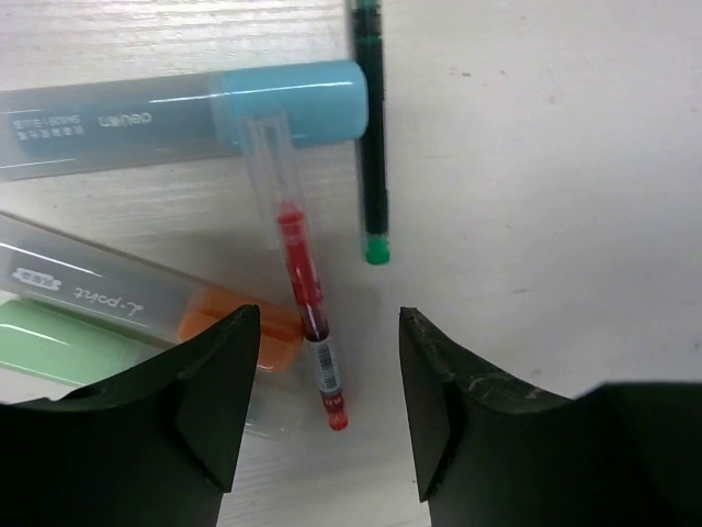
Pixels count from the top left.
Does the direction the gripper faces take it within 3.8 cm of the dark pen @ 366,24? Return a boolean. False
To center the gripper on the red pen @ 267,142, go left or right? Left.
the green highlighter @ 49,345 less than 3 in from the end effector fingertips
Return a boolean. False
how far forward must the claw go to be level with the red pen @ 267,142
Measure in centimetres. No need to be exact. Around 3 cm.
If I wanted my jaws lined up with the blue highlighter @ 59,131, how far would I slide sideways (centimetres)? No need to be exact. Left by 7 cm.
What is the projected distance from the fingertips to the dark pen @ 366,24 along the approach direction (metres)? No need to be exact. Around 0.06 m.
